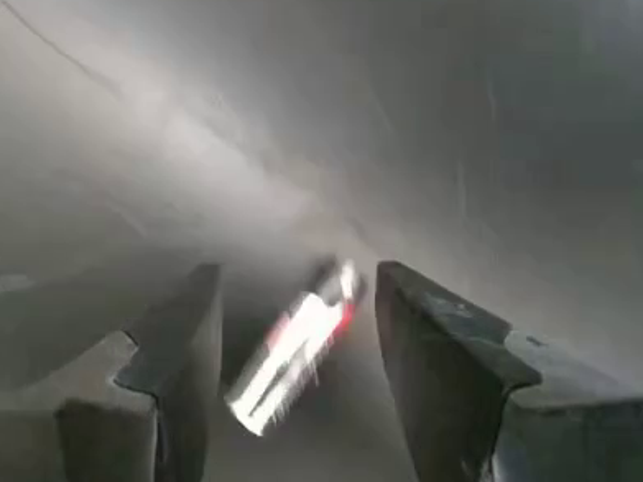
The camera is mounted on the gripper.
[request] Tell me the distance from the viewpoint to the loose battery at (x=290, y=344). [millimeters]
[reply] 155
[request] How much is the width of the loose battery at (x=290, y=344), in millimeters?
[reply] 18
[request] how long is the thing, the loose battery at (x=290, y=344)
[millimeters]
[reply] 56
